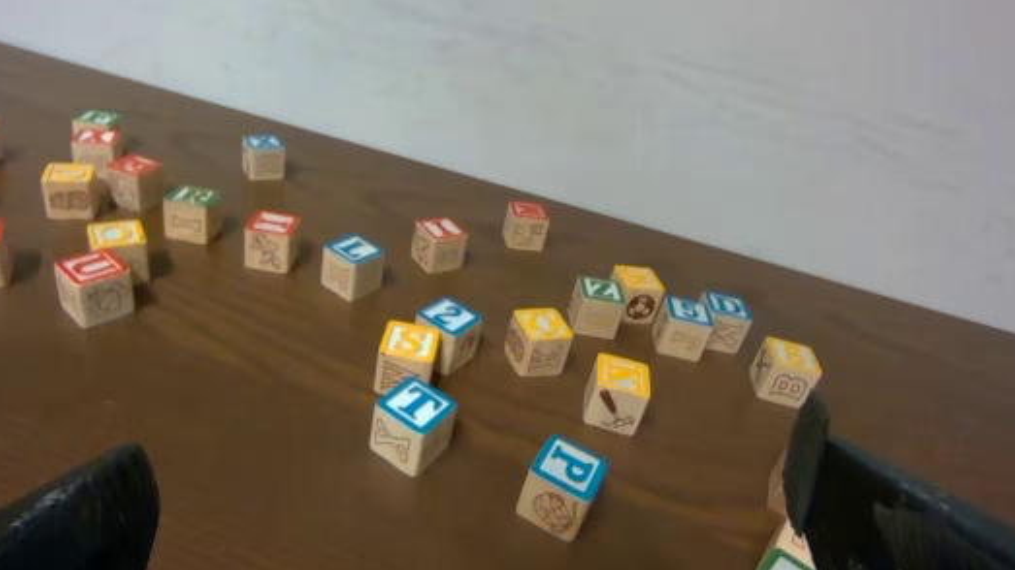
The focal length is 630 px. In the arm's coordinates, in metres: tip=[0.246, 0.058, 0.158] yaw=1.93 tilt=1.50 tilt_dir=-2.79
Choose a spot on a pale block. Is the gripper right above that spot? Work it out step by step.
Pale block: pixel (786, 371)
Where the gripper would land: below the picture
Error right in the picture ≈ 0.226 m
Error up in the picture ≈ 0.258 m
Picture right, in the arm's axes = (cos(yaw), sin(yaw)) = (cos(1.93), sin(1.93)) = (-0.352, 0.936)
Picture up, in the arm's axes = (-sin(yaw), cos(yaw)) = (-0.936, -0.352)
Move = error right × picture right + error up × picture up = 0.226 × (-0.352, 0.936) + 0.258 × (-0.936, -0.352) = (-0.321, 0.121) m
Target = tip + move = (0.246, 0.058) + (-0.321, 0.121) = (-0.075, 0.179) m
Length of the move = √((-0.321)² + 0.121²) = 0.343 m
Lined up (within 0.02 m)? 0.343 ≥ 0.02, so no
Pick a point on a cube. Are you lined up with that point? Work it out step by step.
Cube: pixel (458, 322)
Where the gripper would land: below the picture
Error right in the picture ≈ 0.012 m
Error up in the picture ≈ 0.243 m
Picture right, in the arm's axes = (cos(yaw), sin(yaw)) = (cos(1.93), sin(1.93)) = (-0.352, 0.936)
Picture up, in the arm's axes = (-sin(yaw), cos(yaw)) = (-0.936, -0.352)
Move = error right × picture right + error up × picture up = 0.012 × (-0.352, 0.936) + 0.243 × (-0.936, -0.352) = (-0.232, -0.074) m
Target = tip + move = (0.246, 0.058) + (-0.232, -0.074) = (0.014, -0.016) m
Length of the move = √((-0.232)² + (-0.074)²) = 0.244 m
Lined up (within 0.02 m)? 0.244 ≥ 0.02, so no
